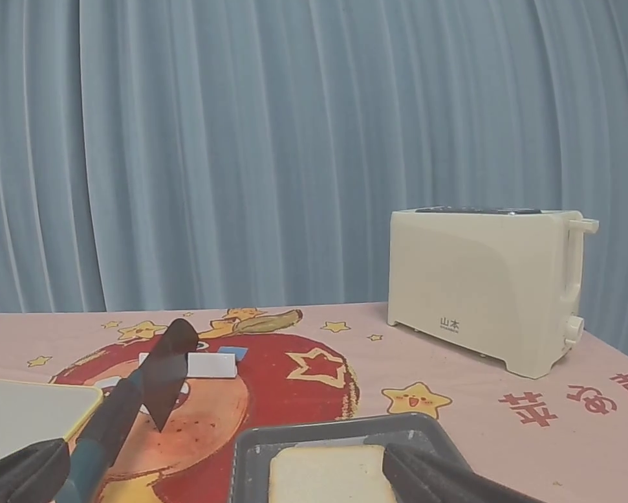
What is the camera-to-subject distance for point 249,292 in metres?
1.060

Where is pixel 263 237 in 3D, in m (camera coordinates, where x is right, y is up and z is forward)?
(-0.152, 0.044, 1.023)

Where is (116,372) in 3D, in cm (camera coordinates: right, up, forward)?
(-22.9, -14.3, 33.3)

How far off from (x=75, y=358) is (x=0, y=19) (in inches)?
61.25

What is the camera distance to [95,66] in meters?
0.907

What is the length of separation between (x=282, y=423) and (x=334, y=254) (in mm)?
786

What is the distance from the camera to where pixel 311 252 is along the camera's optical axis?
40.80 inches

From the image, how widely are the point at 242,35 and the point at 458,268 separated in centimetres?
95.2

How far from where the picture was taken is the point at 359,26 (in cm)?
94.0

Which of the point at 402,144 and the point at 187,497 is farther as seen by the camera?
the point at 402,144

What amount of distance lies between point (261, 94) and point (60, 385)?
3.038 ft

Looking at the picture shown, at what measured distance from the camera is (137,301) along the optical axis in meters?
1.052

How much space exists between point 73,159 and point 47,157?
0.130 metres

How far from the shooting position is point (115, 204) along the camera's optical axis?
989 mm

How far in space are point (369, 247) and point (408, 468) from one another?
3.193 feet

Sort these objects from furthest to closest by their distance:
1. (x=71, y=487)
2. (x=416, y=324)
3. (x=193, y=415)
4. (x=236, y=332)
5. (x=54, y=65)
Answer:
1. (x=54, y=65)
2. (x=236, y=332)
3. (x=416, y=324)
4. (x=193, y=415)
5. (x=71, y=487)

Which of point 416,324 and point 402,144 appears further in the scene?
point 402,144

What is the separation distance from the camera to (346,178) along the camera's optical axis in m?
1.009

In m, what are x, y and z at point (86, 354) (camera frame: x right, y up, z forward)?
(-0.306, -0.140, 0.376)

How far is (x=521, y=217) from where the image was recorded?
31.4 cm

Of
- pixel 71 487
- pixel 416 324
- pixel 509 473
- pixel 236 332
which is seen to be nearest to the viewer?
pixel 71 487

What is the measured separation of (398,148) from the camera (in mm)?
985

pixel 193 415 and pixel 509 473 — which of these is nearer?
pixel 509 473
